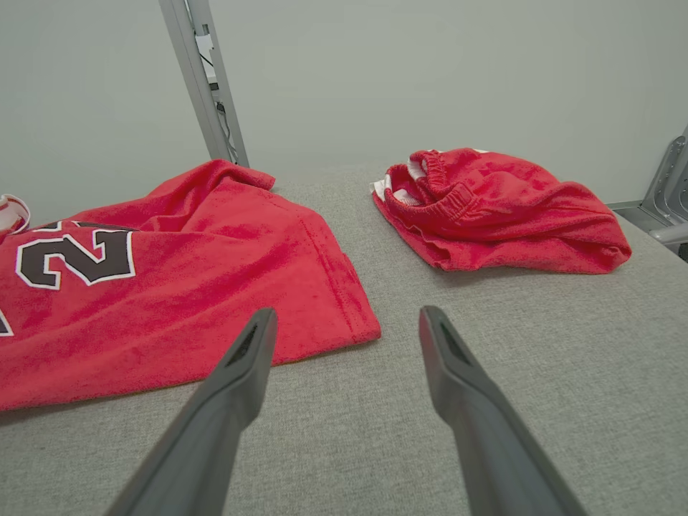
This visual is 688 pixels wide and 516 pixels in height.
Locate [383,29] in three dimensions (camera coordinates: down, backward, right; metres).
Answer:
(-0.387, -0.595, 0.066)

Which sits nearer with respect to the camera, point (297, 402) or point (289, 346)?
point (297, 402)

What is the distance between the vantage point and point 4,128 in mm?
587

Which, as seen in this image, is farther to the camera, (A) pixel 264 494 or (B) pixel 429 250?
(B) pixel 429 250

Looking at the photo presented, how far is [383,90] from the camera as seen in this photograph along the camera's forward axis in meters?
0.66

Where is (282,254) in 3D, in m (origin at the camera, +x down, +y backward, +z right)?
(-0.002, -0.249, -0.044)

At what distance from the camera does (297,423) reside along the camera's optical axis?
17.1 cm

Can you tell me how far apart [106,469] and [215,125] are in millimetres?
609

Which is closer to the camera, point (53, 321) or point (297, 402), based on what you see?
point (297, 402)

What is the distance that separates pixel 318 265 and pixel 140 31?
55.7 centimetres

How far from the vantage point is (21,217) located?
1.020 feet

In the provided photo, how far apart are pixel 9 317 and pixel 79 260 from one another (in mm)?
49

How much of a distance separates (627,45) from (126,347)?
0.93 m

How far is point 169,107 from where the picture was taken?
613 mm

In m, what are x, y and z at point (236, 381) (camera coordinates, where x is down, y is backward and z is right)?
(0.028, -0.080, -0.025)

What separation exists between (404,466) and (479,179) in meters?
0.22

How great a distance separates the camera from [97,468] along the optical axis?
160 millimetres

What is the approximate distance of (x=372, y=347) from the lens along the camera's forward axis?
20.0cm

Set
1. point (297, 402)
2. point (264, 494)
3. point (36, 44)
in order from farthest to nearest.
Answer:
point (36, 44), point (297, 402), point (264, 494)

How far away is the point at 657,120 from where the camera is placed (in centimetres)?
76.1

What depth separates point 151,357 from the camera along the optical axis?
0.636 feet

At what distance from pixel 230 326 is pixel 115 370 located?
0.06m

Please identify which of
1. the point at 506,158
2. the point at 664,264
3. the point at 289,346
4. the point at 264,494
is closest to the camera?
the point at 264,494
